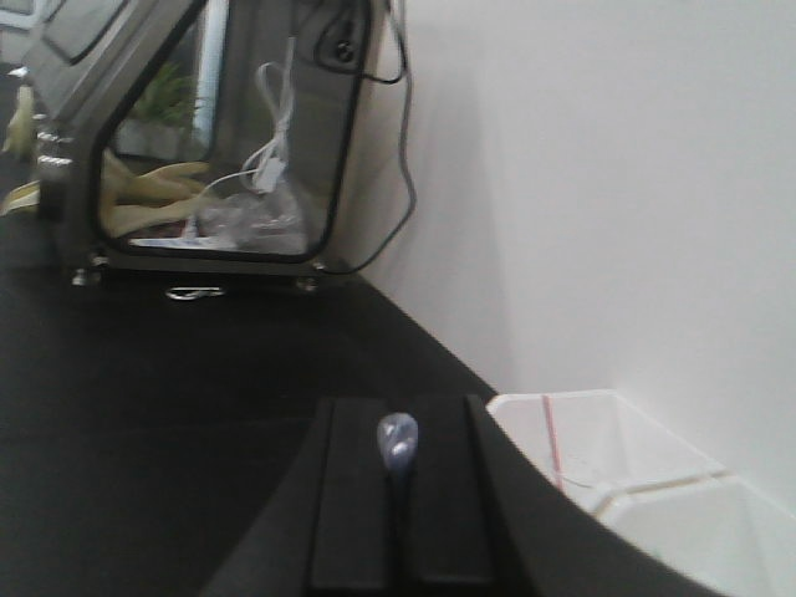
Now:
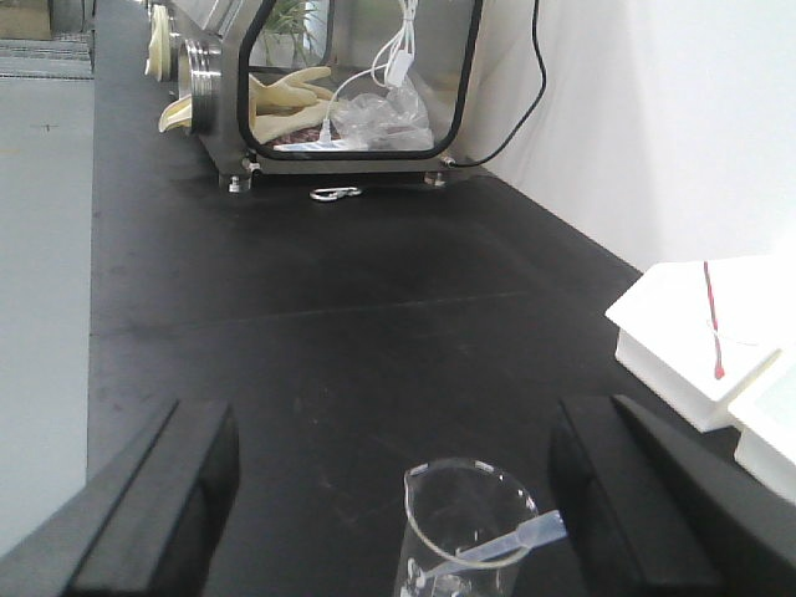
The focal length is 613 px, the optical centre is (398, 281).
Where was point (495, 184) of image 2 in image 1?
[368, 292]
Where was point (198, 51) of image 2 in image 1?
[51, 137]
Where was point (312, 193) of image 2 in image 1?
[168, 291]
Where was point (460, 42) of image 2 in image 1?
[336, 155]
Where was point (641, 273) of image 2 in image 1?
[497, 393]
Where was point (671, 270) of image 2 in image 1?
[514, 399]
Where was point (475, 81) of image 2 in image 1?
[350, 193]
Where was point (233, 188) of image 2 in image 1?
[77, 281]
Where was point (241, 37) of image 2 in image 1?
[97, 129]
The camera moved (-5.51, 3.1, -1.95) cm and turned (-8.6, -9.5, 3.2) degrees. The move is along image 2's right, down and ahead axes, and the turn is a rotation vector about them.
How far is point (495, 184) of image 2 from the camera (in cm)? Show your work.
Match in image 1: (368, 292)
Lens distortion: small
Corrected for the turn = (368, 292) rotated by (8.6, 9.5, -3.2) degrees = (468, 198)
Shift in x = 468 - 495 = -27 px
Pixels from centre = 468 - 398 = 70 px
Depth = (focal length * move right - pixels from centre * move ahead) / shift = (613 * (-5.51) - 70 * (-1.95)) / (-27) = (-3377.63 - (-136.5)) / (-27) = -3241.13 / (-27) = 120.0 cm
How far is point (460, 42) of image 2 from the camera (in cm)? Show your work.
Match in image 1: (336, 155)
Lens distortion: small
Corrected for the turn = (336, 155) rotated by (8.6, 9.5, -3.2) degrees = (428, 57)
Shift in x = 428 - 460 = -32 px
Pixels from centre = 428 - 398 = 30 px
Depth = (focal length * move right - pixels from centre * move ahead) / shift = (613 * (-5.51) - 30 * (-1.95)) / (-32) = (-3377.63 - (-58.5)) / (-32) = -3319.13 / (-32) = 103.7 cm
